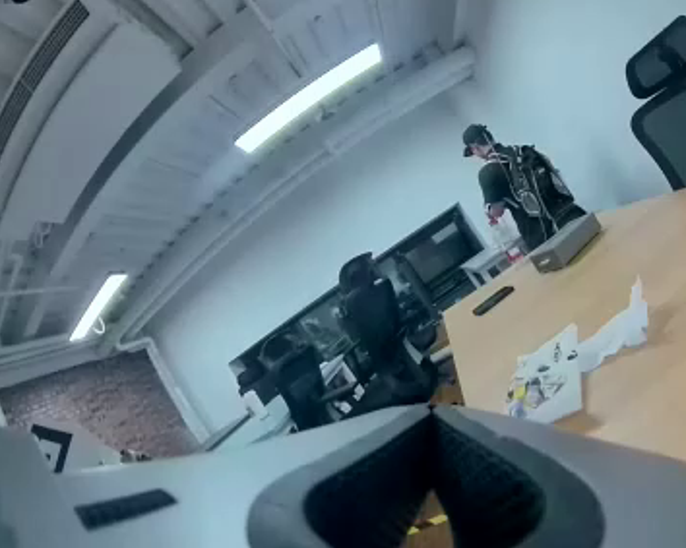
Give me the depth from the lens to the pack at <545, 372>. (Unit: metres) Approx. 0.291 metres.
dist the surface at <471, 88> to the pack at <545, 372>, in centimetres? Approx. 333.2 centimetres.
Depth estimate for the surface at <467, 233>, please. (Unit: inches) Approx. 123.3 inches.
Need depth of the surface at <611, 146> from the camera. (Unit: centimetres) Approx. 130.9 centimetres.
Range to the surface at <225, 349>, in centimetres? Approx. 396.6 centimetres.
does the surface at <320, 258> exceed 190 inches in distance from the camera No.
